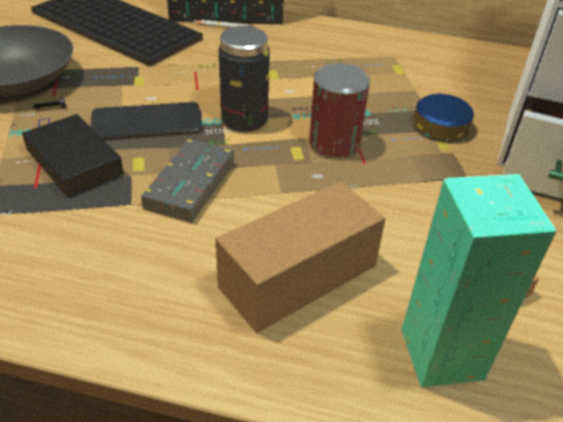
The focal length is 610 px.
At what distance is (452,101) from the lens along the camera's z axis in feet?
2.944

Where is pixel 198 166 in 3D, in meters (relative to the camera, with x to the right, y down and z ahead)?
(-0.105, -0.057, 0.779)

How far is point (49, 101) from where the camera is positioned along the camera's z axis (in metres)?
0.919

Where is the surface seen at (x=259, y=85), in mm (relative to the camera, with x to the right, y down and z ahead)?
(-29, -171, 831)

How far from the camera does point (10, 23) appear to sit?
1.100 meters

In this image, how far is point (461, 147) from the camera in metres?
0.872

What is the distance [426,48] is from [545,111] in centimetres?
28.8

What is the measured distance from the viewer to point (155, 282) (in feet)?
2.177

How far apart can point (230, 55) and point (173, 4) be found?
0.371m

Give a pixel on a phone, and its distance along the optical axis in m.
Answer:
(146, 121), 0.876 m

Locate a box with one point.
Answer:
(473, 276)

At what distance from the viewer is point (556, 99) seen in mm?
740

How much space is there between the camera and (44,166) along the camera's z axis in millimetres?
786

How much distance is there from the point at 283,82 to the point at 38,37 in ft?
1.329

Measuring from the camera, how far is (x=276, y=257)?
0.592m
